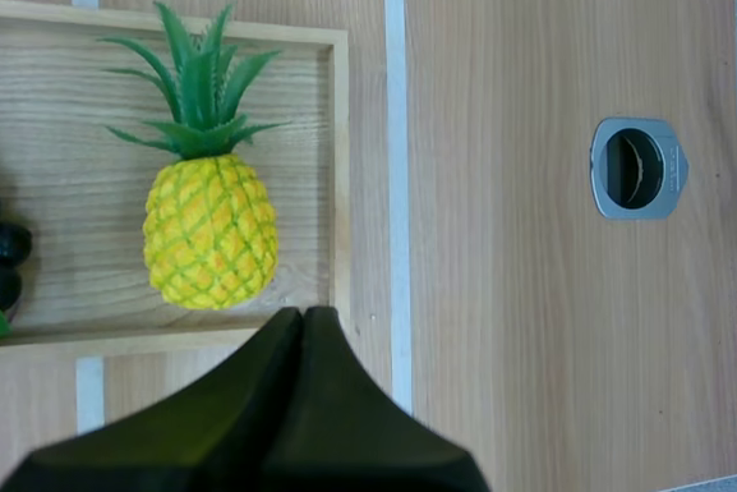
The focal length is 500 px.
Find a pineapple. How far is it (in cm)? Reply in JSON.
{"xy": [211, 233], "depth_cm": 19.8}
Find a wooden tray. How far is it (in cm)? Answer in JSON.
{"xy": [35, 101], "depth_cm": 23.3}
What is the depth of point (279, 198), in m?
0.265
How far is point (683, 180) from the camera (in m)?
0.350
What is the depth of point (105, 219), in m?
0.241
